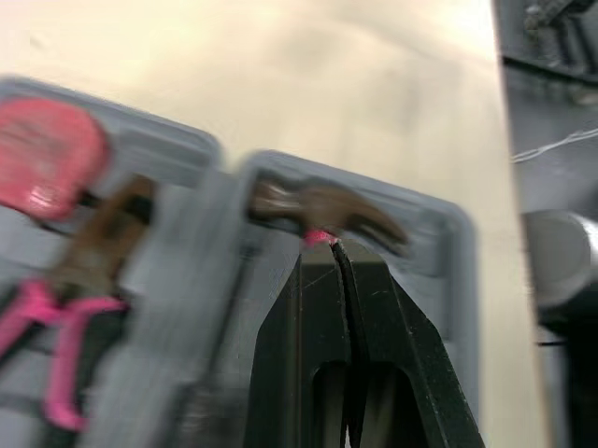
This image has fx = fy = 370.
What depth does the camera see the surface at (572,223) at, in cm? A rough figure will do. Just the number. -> 29
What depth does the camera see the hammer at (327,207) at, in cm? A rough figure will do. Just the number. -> 18
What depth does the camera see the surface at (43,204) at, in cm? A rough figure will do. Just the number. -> 15
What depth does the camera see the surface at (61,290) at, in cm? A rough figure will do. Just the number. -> 14
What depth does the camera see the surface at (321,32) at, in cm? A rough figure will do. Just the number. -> 29
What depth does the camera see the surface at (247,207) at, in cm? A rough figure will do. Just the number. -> 17
